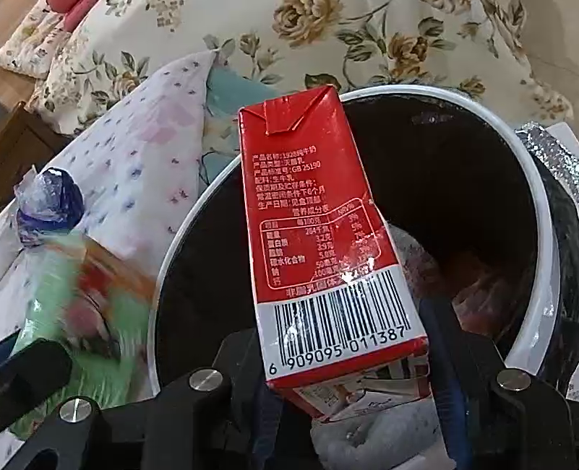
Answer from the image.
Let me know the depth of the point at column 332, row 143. 4.5 in from the camera.
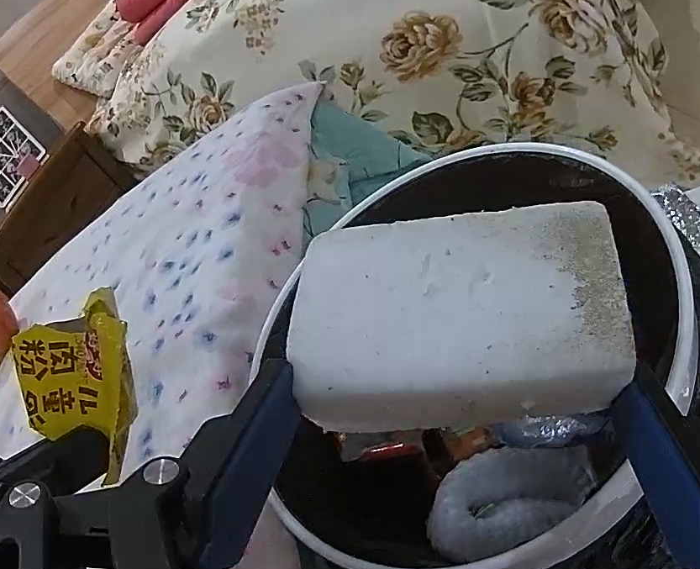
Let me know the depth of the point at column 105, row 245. 17.7 in from the camera.
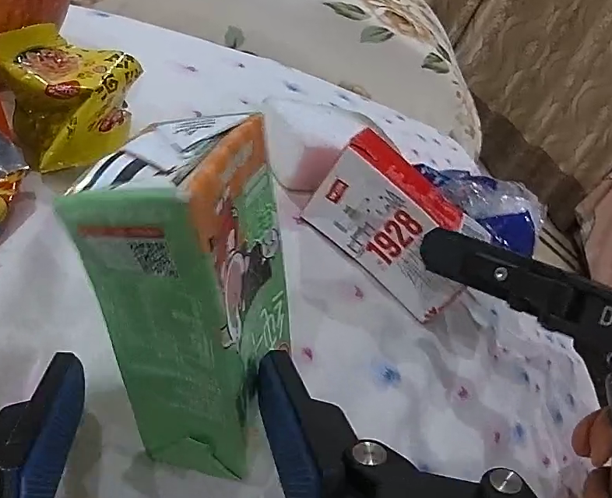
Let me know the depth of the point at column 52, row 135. 6.4 in from the camera.
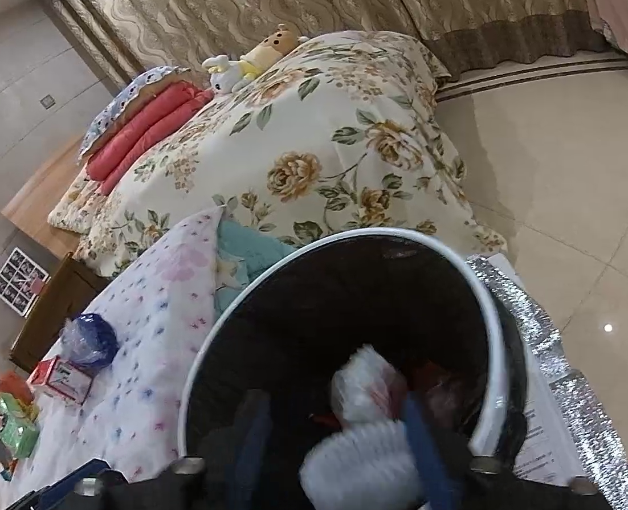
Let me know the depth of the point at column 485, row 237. 27.8 in from the camera.
